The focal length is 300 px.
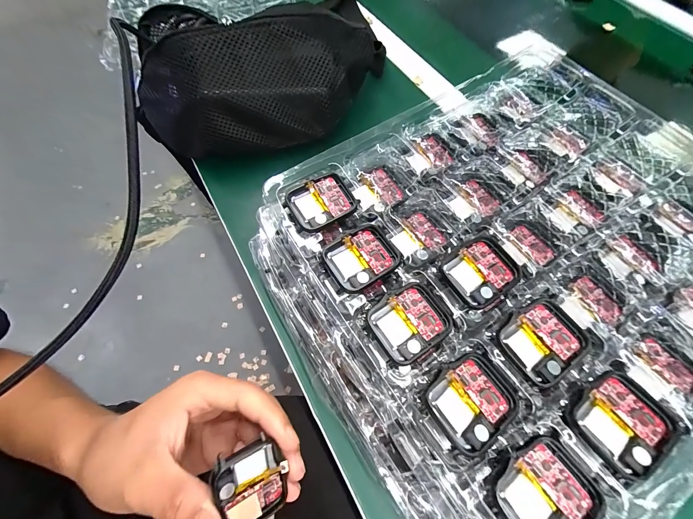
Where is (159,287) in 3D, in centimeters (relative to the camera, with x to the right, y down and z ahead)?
(-63.2, 9.6, 100.2)

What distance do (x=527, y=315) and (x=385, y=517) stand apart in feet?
0.563

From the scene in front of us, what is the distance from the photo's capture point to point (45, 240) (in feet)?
4.740

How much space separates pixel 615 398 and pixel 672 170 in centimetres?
18.1

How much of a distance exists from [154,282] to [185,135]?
2.845 feet

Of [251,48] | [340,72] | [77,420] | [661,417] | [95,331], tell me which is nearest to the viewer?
[661,417]

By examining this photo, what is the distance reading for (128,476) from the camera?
16.5 cm

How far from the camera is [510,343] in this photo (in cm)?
16.8

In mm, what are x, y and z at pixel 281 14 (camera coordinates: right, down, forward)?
(-63, -237, 288)

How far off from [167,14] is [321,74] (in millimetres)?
159

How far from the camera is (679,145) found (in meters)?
0.223

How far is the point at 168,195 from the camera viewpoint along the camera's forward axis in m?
1.140

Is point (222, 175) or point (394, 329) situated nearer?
point (394, 329)

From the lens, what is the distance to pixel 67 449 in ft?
0.637

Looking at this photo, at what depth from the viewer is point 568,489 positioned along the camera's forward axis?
138 mm

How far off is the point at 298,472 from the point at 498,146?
26.7cm

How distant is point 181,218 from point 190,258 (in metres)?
0.183

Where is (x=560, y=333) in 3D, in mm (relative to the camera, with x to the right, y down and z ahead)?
(122, 43, 169)

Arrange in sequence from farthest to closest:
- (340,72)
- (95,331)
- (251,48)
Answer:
(95,331), (340,72), (251,48)

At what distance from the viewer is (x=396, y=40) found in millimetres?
452

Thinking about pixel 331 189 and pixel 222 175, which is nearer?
pixel 331 189

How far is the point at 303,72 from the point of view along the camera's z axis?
29.8cm

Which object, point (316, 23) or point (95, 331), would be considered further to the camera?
point (95, 331)
